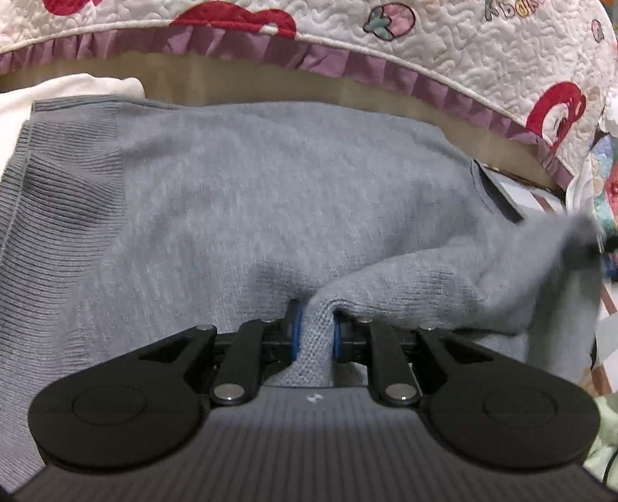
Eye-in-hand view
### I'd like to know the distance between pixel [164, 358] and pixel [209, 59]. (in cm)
Approximately 41.1cm.

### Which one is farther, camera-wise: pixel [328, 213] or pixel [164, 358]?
Pixel [328, 213].

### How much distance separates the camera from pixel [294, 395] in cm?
Approximately 6.2cm.

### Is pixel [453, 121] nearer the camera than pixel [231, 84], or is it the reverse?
Pixel [231, 84].

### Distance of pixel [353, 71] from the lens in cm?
Approximately 37.5cm.

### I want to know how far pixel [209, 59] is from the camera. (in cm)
Approximately 33.6cm.

